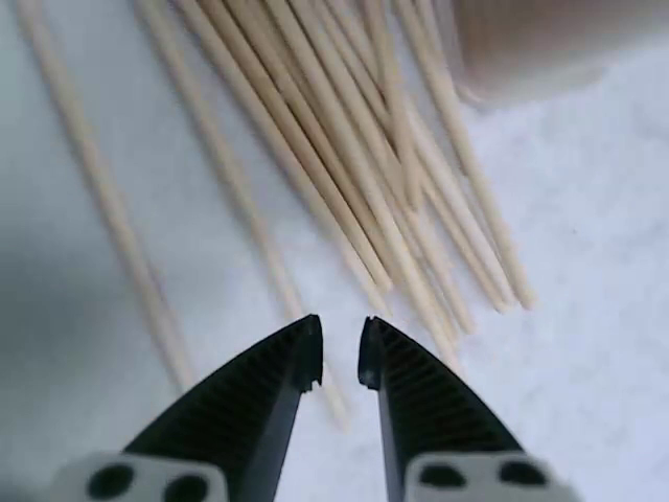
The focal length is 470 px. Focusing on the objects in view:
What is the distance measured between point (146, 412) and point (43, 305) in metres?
0.050

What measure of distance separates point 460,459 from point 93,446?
0.138 meters

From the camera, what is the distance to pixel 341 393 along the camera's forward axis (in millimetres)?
186

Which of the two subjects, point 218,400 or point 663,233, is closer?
point 218,400

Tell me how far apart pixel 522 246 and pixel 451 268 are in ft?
0.116

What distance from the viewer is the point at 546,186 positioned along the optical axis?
19.7 centimetres

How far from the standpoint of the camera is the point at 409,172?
0.585 ft

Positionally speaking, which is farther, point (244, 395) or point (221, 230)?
point (221, 230)

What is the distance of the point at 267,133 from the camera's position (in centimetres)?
16.4

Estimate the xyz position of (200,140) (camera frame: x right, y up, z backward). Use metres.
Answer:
(-0.043, 0.035, -0.160)

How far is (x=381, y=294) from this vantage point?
181mm

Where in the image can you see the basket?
(533, 42)

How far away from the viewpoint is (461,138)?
0.602 feet

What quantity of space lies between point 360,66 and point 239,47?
1.66 inches

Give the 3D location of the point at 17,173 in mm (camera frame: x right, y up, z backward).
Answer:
(-96, 22, -147)

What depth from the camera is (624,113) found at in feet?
0.669

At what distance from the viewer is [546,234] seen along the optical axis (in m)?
0.201
